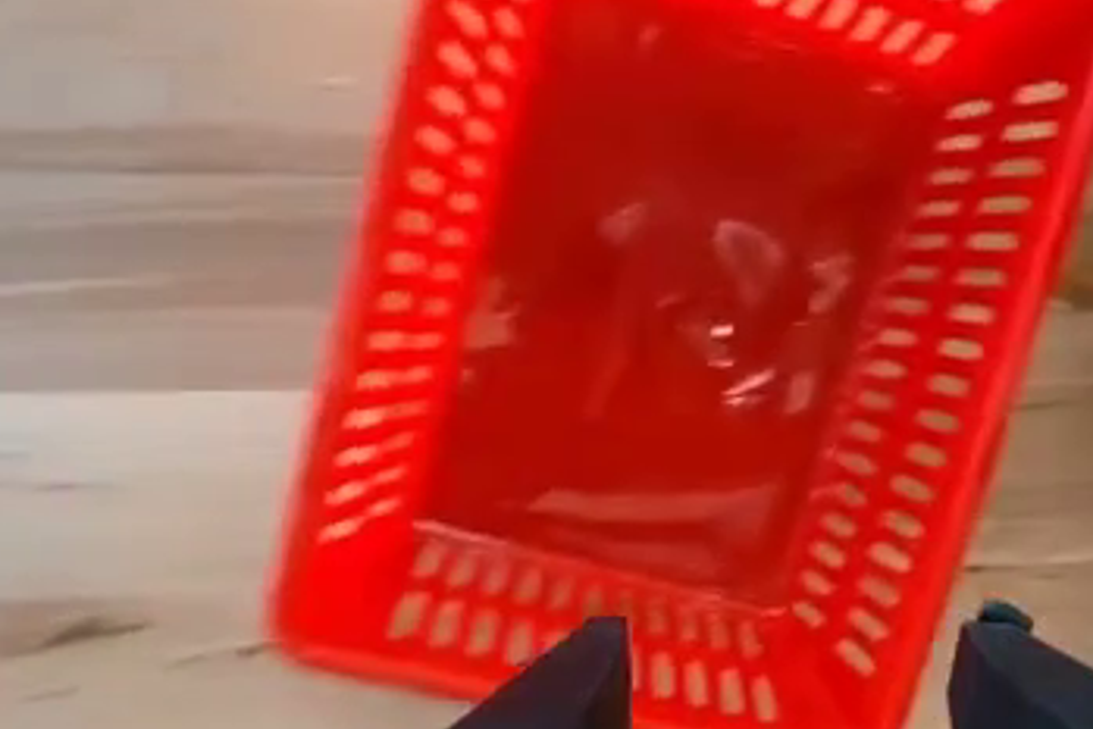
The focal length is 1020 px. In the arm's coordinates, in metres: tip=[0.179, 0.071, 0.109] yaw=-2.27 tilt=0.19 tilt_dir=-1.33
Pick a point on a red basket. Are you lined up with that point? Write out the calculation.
Red basket: pixel (699, 339)
Spot straight below the gripper: (683, 451)
Offset right in the picture ≈ 0.003 m
Offset up in the picture ≈ 0.026 m
Picture right, in the arm's axes = (cos(yaw), sin(yaw)) = (cos(-2.27), sin(-2.27)) = (-0.644, -0.765)
Picture up, in the arm's axes = (-sin(yaw), cos(yaw)) = (0.765, -0.644)
Move = offset right × picture right + offset up × picture up = 0.003 × (-0.644, -0.765) + 0.026 × (0.765, -0.644) = (0.018, -0.019) m
New position = tip + move = (0.179, 0.071) + (0.018, -0.019) = (0.197, 0.052) m
Distance to move = √(0.018² + (-0.019)²) = 0.026 m
Lined up (within 0.02 m)? 0.026 ≥ 0.02, so no
